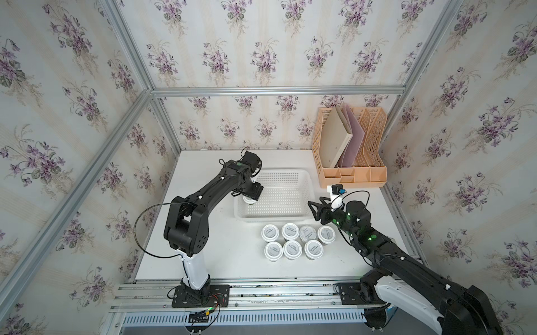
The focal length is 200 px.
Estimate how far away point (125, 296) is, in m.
0.758
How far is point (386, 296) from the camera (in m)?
0.607
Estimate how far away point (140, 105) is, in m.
0.853
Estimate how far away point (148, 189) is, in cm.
96.8
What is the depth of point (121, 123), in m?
0.773
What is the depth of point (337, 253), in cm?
84.9
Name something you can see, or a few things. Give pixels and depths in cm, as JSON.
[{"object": "purple folder", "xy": [347, 157], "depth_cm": 105.4}, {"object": "peach plastic file organizer", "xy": [346, 141], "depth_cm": 90.1}, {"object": "aluminium mounting rail", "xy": [382, 298], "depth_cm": 62.2}, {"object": "beige folder", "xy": [335, 129], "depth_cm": 99.4}]
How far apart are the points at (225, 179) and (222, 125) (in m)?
0.639
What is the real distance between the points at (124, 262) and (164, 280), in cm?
17.2
